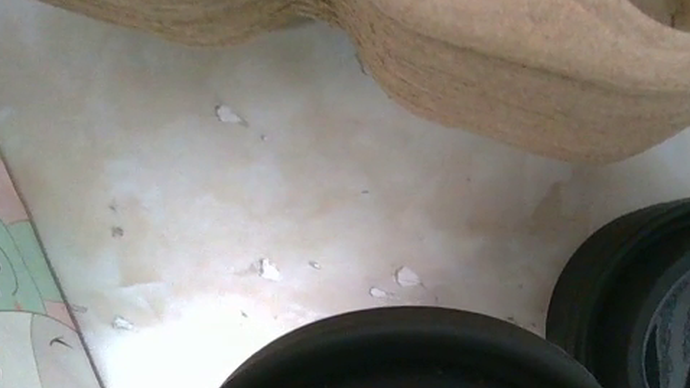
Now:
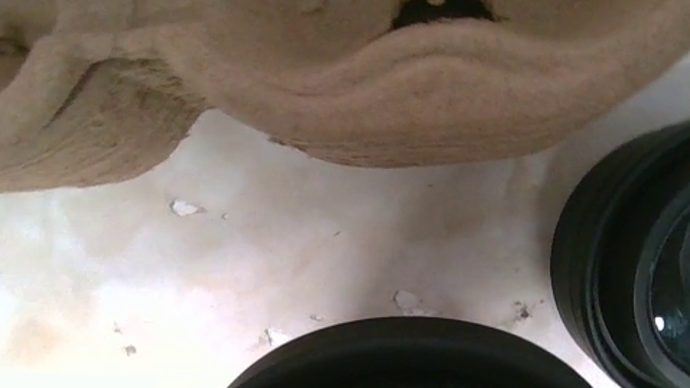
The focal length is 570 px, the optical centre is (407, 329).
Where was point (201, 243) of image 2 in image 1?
[231, 153]
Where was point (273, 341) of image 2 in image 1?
[264, 273]
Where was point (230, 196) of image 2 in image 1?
[277, 121]
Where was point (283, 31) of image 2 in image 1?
out of view
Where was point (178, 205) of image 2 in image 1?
[223, 111]
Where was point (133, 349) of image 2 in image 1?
[120, 232]
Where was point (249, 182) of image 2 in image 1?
[300, 114]
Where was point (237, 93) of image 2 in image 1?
out of view
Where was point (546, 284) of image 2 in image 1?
[543, 310]
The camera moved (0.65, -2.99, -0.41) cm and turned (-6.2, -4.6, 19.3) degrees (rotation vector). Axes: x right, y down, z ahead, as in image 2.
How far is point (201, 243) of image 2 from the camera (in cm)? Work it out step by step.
Match in image 1: (231, 153)
Lens distortion: small
Without the rotation = (231, 153) rotated by (6.2, 4.6, -19.3) degrees = (216, 152)
Disparity in y = 152 - 243 = -91 px
Pixels from centre = 152 - 329 = -177 px
Depth = (focal length · move down - pixels from centre · move ahead) / disparity = (570 · (-2.99) - (-177) · (-0.41)) / (-91) = (-1704.3 - 72.57) / (-91) = -1776.87 / (-91) = 19.5 cm
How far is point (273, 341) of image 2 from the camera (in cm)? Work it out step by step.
Match in image 1: (264, 273)
Lens distortion: small
Without the rotation = (264, 273) rotated by (6.2, 4.6, -19.3) degrees = (289, 255)
Disparity in y = 255 - 341 = -86 px
Pixels from centre = 255 - 329 = -74 px
Depth = (focal length · move down - pixels from centre · move ahead) / disparity = (570 · (-2.99) - (-74) · (-0.41)) / (-86) = (-1704.3 - 30.34) / (-86) = -1734.64 / (-86) = 20.2 cm
